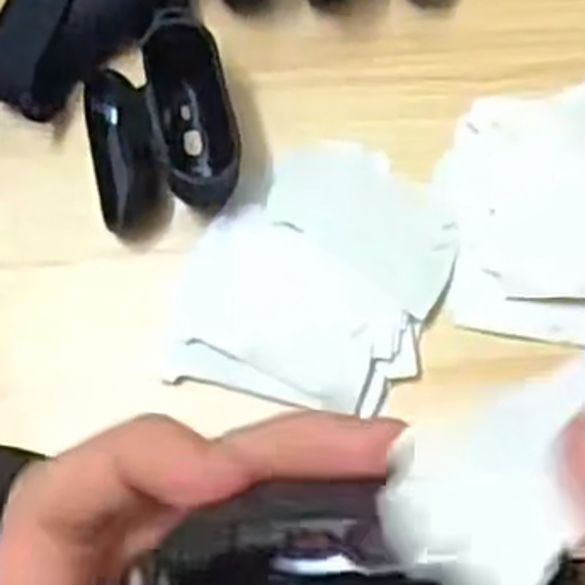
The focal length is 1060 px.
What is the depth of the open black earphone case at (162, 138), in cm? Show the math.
Endpoints: (153, 24), (153, 224)
True size: about 7.2 cm
Size in the image = 224 - 24 = 200 px
Depth = focal length * true size / size in the image = 1060 * 7.2 / 200 = 38.2 cm
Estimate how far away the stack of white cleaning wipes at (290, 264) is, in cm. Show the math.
Endpoints: (344, 144), (292, 405)
True size: about 9.3 cm
Size in the image = sqrt((344 - 292)^2 + (405 - 144)^2) = 266 px
Depth = focal length * true size / size in the image = 1060 * 9.3 / 266 = 37.1 cm
